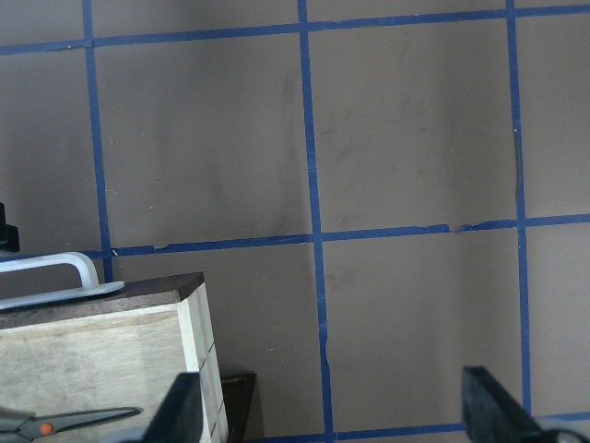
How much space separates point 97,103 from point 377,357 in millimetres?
435

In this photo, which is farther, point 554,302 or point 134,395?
point 554,302

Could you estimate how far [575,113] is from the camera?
0.492 metres

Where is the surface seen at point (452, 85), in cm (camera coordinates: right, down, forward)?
(17.8, -15.8, 48.8)

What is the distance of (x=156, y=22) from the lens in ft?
1.573

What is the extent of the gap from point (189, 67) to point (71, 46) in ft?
0.440

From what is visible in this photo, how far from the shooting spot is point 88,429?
1.233 ft

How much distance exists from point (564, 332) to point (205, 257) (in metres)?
0.433

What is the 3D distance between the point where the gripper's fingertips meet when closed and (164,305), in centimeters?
21.9

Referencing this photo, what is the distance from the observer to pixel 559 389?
0.509 meters

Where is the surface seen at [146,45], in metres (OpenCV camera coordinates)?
(-0.169, -0.200, 0.481)

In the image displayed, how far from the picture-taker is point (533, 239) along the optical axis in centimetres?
49.9

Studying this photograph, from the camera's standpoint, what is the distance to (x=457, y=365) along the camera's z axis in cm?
50.6

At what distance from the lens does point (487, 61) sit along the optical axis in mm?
487

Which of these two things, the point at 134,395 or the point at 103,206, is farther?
the point at 103,206

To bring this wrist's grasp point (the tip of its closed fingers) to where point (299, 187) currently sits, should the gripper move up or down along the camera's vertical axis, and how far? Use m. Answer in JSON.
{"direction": "up", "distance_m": 0.099}

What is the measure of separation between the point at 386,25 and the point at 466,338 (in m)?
0.373

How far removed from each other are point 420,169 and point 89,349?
0.387 m

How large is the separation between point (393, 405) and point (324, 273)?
178 mm

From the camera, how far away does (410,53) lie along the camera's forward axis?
486mm

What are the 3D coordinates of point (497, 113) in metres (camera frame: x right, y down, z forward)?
(0.231, -0.127, 0.491)

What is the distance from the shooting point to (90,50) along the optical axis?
48.0 cm

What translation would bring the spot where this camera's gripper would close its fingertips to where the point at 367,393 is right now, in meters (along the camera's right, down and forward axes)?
(0.072, 0.143, 0.346)

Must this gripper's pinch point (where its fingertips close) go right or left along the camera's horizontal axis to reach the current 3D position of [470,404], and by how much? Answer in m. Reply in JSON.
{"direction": "right", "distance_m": 0.044}
